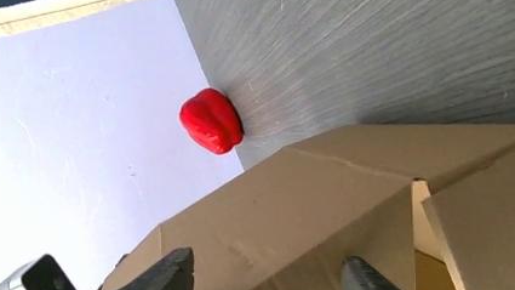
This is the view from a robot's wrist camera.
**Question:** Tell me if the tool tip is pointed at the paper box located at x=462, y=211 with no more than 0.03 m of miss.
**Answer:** No

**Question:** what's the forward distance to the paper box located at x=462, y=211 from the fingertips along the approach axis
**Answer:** It's 0.016 m.

